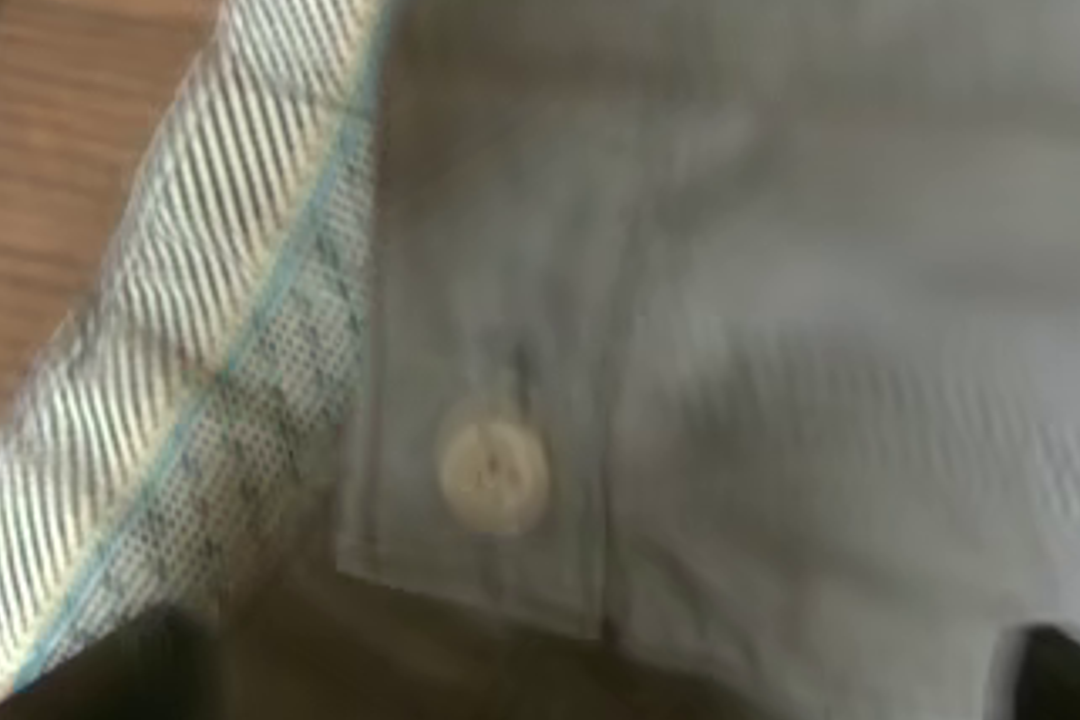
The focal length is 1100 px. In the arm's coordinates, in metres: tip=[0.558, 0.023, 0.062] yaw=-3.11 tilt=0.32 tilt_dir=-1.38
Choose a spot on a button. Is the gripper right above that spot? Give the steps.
Button: pixel (496, 482)
Going straight down, the gripper lands at: (624, 451)
Offset right in the image ≈ -0.018 m
Offset up in the image ≈ -0.004 m
Image right, in the arm's axes = (cos(yaw), sin(yaw)) = (cos(-3.11), sin(-3.11)) = (-1.000, -0.032)
Image up, in the arm's axes = (-sin(yaw), cos(yaw)) = (0.032, -1.000)
Move = offset right * image right + offset up * image up = -0.018 * (-1.000, -0.032) + (-0.004) * (0.032, -1.000) = (0.018, 0.005) m
Target = tip + move = (0.558, 0.023) + (0.018, 0.005) = (0.576, 0.028) m
Length of the move = sqrt(0.018^2 + 0.005^2) = 0.019 m
Lined up (within 0.02 m)? 0.019 < 0.02, so yes
